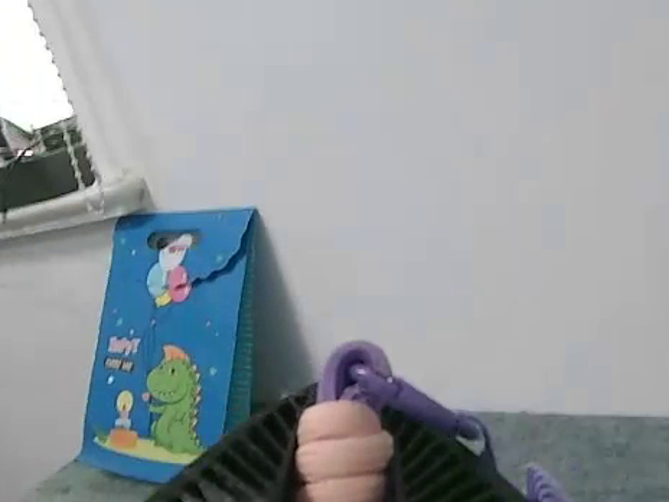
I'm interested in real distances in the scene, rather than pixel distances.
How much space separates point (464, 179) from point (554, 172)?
0.228 feet

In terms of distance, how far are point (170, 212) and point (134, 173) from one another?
57mm

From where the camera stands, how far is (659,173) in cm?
41.8

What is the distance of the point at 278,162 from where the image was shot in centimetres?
58.4

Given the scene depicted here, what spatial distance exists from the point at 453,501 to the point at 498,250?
0.428 m

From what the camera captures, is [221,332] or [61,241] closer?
[221,332]

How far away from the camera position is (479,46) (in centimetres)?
45.8

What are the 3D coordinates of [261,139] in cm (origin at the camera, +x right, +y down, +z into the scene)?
(-6.4, -9.8, 58.6)

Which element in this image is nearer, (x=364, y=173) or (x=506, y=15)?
(x=506, y=15)

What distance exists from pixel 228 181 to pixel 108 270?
7.04 inches

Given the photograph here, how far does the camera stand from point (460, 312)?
54.1cm

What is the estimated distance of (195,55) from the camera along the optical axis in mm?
593

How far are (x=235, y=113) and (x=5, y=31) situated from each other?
19.73 inches

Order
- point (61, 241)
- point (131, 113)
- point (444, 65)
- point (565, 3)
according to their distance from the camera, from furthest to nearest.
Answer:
point (61, 241) → point (131, 113) → point (444, 65) → point (565, 3)

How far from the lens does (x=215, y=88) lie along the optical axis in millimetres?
593

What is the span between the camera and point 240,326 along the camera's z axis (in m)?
0.594

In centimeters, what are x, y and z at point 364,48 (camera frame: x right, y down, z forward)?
(2.3, -15.5, 50.6)

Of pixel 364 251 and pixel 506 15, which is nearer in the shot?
pixel 506 15

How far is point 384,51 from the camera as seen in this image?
498 millimetres

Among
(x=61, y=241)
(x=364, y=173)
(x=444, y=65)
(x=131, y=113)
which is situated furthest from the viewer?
(x=61, y=241)

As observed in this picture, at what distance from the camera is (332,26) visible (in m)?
0.514

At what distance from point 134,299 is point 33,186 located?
0.685ft

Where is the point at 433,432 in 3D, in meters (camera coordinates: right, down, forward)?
(0.016, 0.030, 0.107)
